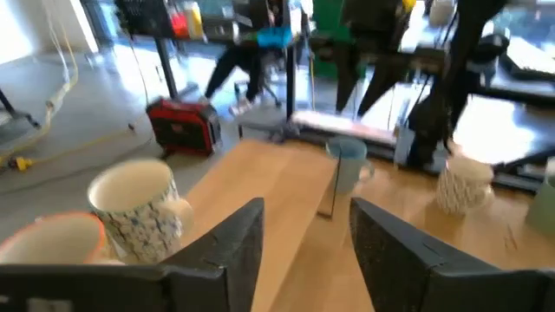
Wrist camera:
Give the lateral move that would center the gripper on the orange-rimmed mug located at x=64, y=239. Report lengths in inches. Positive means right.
-8.3
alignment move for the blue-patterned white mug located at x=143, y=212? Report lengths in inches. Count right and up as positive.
-5.8, -3.5
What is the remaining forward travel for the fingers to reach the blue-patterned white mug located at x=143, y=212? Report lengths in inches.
5.7
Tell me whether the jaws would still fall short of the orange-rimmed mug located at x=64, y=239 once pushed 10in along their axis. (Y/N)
N
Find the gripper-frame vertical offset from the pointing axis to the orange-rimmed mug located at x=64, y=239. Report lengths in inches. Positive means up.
-4.0
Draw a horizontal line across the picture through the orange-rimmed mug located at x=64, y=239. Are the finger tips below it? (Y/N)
N
